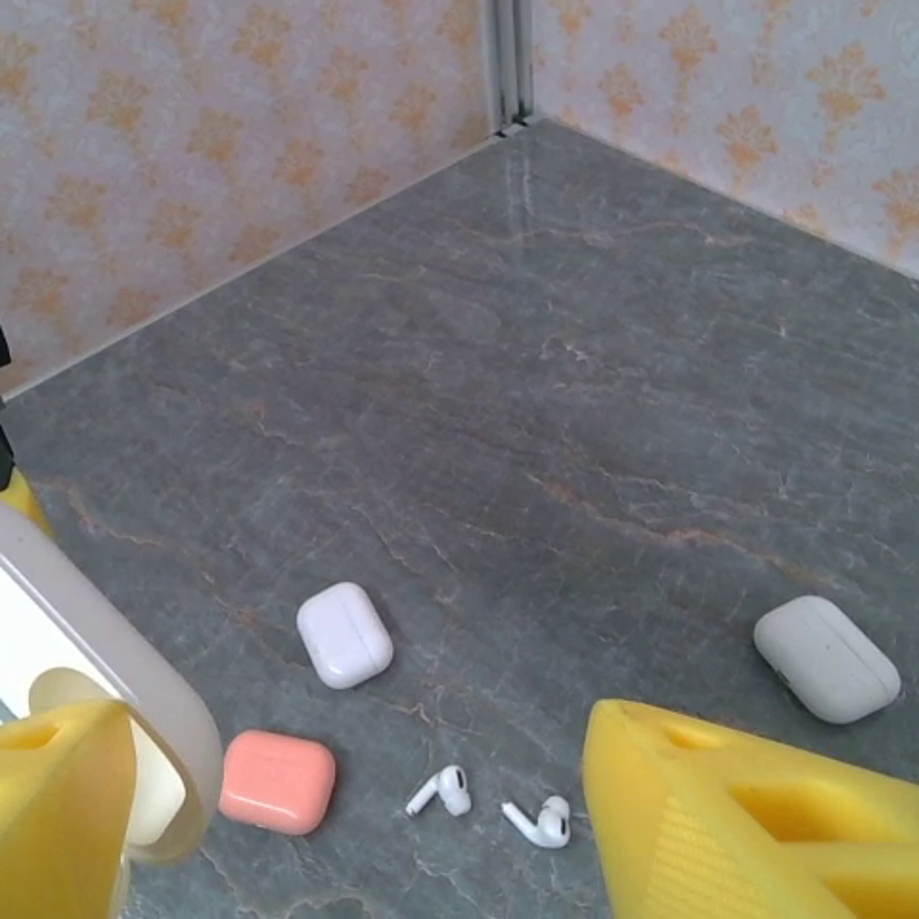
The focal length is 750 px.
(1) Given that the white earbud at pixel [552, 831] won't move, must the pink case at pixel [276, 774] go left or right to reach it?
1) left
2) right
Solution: 2
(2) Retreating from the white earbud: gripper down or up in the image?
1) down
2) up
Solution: 2
